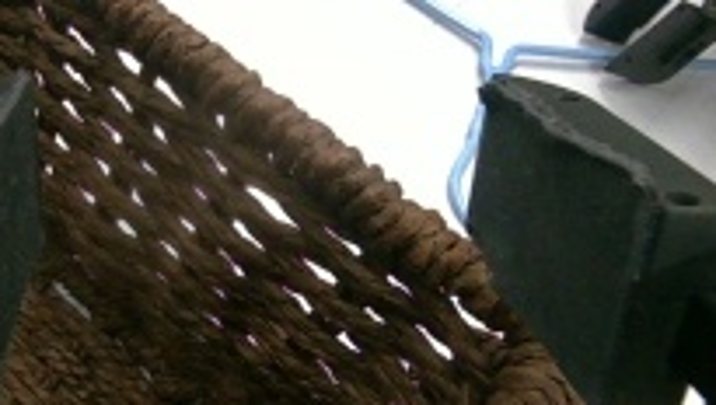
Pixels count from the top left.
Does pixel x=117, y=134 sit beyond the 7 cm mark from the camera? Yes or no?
Yes

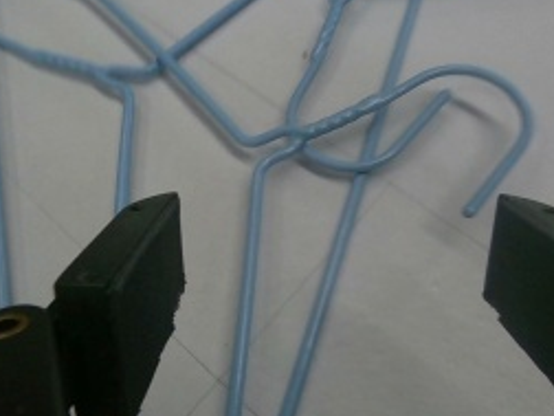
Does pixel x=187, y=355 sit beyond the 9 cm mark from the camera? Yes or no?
Yes

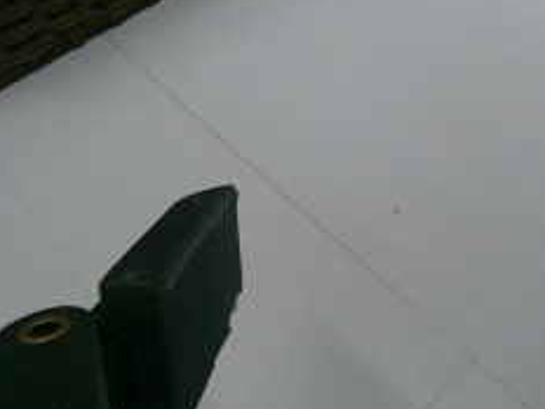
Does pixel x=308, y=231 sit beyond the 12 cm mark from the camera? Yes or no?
Yes

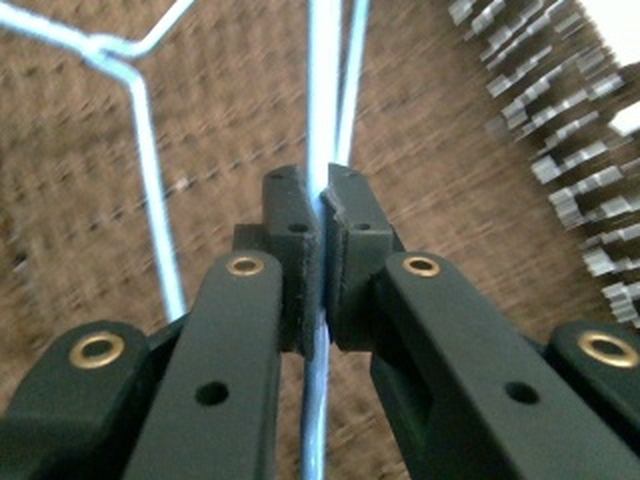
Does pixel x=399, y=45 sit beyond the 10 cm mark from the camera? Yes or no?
Yes

